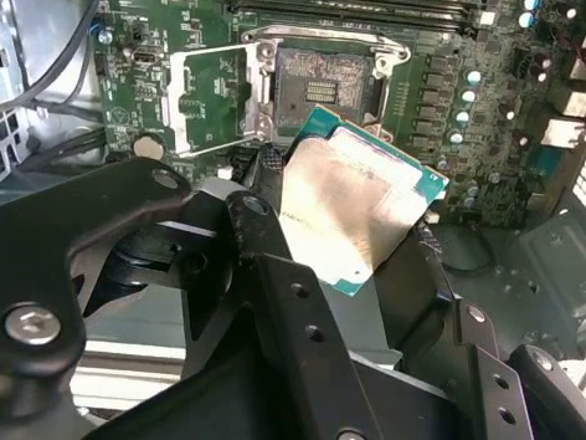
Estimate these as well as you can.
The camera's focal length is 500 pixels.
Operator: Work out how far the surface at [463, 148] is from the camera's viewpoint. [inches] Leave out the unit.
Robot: 13.2
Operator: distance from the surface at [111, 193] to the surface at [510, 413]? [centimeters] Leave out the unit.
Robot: 8.1
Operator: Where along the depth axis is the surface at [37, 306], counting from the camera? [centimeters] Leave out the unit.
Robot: 6.3
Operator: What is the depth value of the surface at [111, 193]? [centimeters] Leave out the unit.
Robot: 9.1
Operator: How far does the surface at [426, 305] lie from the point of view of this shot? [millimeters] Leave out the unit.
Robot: 125
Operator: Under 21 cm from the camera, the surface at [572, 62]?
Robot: no
